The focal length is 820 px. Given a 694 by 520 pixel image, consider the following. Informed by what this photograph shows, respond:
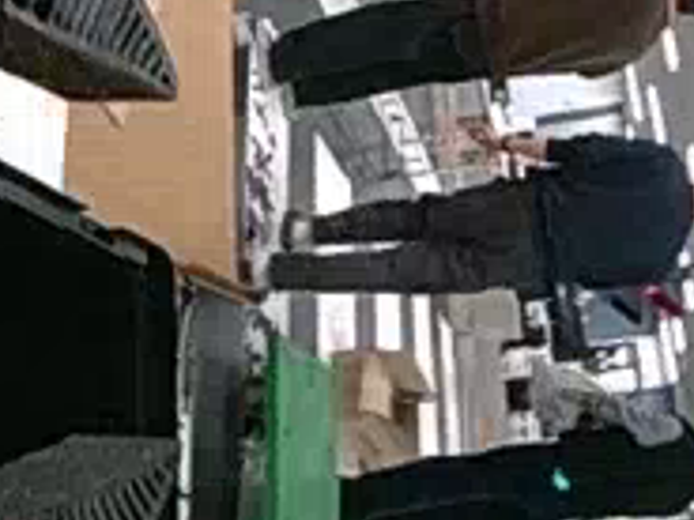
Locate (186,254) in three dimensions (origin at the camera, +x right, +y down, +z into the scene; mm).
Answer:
(-432, -15, 2334)

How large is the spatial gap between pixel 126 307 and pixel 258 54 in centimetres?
296.3

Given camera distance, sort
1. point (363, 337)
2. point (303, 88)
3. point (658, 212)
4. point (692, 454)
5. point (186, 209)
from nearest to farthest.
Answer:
point (186, 209) → point (692, 454) → point (658, 212) → point (303, 88) → point (363, 337)

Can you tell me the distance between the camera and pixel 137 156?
218.2 cm

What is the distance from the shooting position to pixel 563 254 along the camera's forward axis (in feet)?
9.565

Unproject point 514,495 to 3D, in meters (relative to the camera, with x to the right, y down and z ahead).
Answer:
(0.588, 0.824, 2.803)

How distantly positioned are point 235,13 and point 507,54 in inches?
40.13

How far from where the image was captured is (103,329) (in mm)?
434

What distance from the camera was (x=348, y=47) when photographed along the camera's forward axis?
10.665 feet

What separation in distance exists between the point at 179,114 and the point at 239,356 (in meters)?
0.813

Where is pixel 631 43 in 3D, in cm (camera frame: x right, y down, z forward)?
(107.0, -81.7, 297.0)

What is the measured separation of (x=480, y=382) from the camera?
7392 mm

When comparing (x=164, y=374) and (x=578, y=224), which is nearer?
(x=164, y=374)

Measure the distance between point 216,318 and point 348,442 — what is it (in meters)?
1.188

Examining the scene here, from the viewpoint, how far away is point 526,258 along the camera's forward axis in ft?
9.703

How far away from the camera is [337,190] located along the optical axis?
414.5cm

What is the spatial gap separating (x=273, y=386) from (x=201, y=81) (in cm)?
95.4

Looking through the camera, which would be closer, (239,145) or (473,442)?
(239,145)

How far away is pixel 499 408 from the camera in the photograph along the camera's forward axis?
7852 mm

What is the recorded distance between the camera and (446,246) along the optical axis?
302.1cm

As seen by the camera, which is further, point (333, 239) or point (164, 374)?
point (333, 239)

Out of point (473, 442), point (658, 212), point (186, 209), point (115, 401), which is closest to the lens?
point (115, 401)

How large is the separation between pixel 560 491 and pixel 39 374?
2574 millimetres
